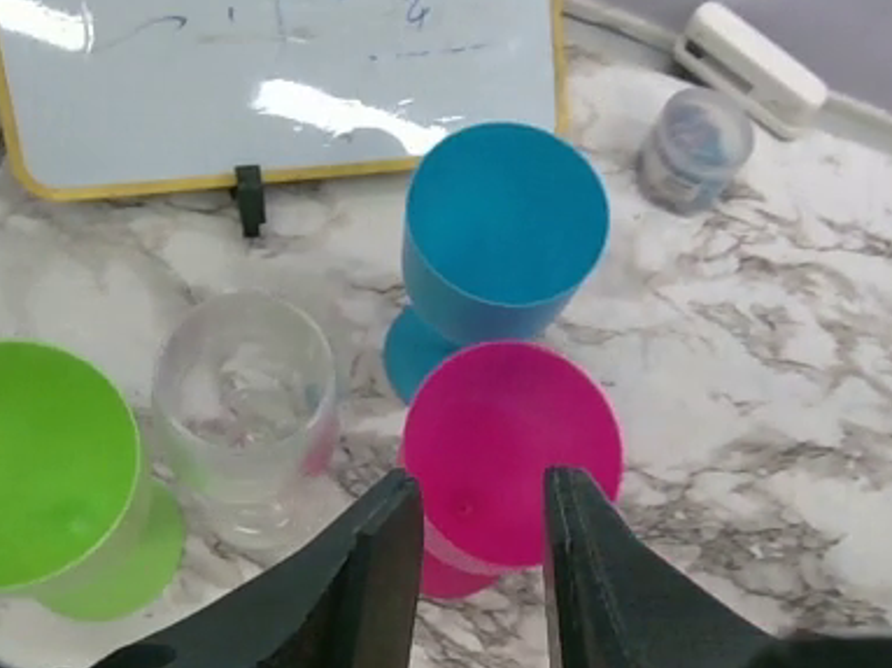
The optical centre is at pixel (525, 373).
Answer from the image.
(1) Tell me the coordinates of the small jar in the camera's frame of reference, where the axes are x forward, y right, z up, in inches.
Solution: (21.1, 4.0, 5.4)
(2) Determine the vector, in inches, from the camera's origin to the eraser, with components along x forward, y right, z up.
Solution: (23.4, 5.8, 8.0)
